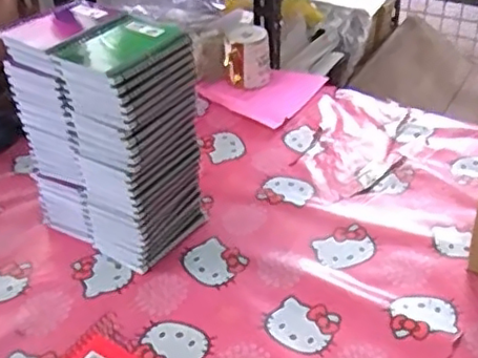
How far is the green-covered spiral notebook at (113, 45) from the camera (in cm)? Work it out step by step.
Edges: (65, 74), (175, 25)
True span ≈ 13.8 cm
Span in pixels = sqrt((175 - 65)^2 + (74 - 25)^2) = 120 px
Focal length ≈ 660 px
Depth = focal length * true span / span in pixels = 660 * 13.8 / 120 = 75.9 cm
